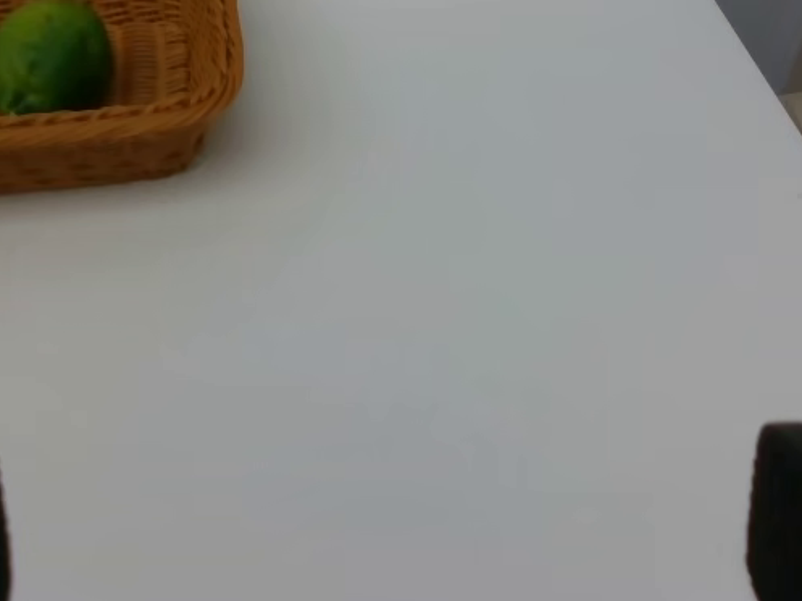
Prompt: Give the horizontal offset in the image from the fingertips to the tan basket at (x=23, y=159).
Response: 16.2 cm left, approximately.

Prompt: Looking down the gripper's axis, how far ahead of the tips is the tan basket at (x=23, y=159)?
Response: Something like 36.5 cm.

